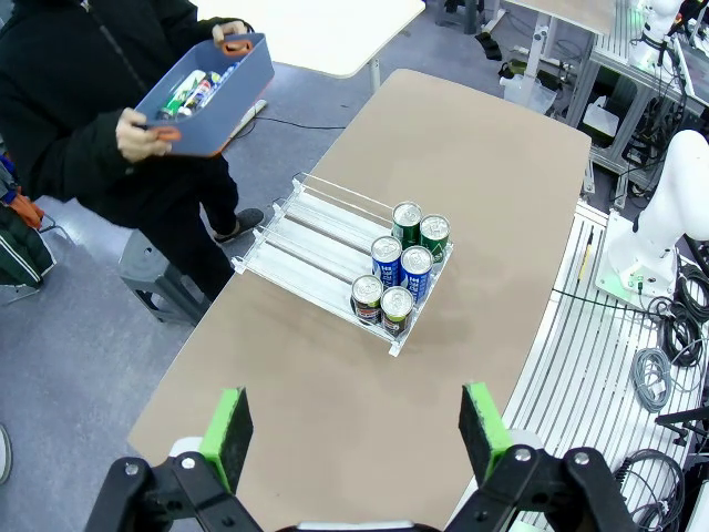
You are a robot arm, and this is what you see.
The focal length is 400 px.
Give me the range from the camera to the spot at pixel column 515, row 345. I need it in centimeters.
Approximately 69.6 cm.

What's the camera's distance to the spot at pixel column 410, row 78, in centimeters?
Approximately 105.0 cm.

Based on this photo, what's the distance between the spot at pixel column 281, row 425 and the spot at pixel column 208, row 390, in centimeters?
Approximately 16.1 cm.

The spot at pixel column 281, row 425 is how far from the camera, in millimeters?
Approximately 667 mm.

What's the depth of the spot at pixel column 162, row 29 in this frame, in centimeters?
Approximately 70.6 cm.

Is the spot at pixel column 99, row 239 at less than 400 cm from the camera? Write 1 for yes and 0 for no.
1

